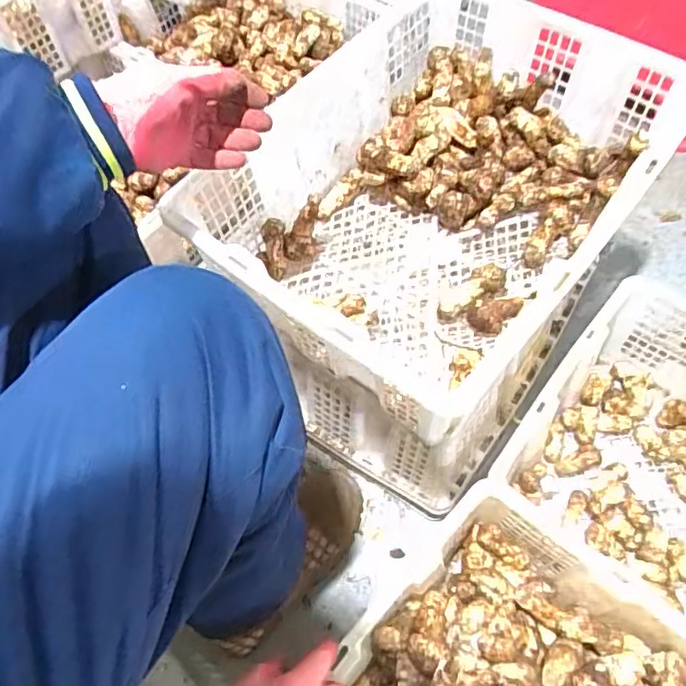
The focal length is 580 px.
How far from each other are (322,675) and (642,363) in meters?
0.62

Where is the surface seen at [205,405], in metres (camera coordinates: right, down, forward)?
(-0.081, 0.037, 0.346)

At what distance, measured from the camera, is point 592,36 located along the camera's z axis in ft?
2.19

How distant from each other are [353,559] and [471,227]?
44.7 centimetres

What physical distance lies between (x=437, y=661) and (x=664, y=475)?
41.4 centimetres

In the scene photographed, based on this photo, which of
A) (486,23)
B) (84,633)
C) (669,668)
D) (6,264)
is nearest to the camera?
(84,633)

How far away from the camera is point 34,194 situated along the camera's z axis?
36.4cm

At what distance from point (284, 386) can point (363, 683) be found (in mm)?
382

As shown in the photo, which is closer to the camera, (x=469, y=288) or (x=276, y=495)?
(x=276, y=495)

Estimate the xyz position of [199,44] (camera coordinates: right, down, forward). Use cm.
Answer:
(-27.9, -58.0, 114.0)

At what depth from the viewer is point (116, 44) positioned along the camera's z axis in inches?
40.66

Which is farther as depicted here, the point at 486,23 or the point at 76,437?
the point at 486,23

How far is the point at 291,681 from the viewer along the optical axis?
47.5 cm

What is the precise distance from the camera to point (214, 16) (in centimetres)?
110.4

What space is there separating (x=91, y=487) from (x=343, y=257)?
18.90 inches

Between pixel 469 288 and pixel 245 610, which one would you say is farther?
pixel 469 288

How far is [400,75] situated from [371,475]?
20.34 inches

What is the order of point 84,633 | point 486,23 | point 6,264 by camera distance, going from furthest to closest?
1. point 486,23
2. point 6,264
3. point 84,633

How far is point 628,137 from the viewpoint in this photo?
2.264 ft

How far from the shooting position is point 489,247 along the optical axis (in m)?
0.70

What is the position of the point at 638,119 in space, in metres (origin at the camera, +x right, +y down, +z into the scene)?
(0.340, -0.258, 0.679)

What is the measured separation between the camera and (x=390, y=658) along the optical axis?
2.018ft

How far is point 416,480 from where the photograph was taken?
72.0 centimetres
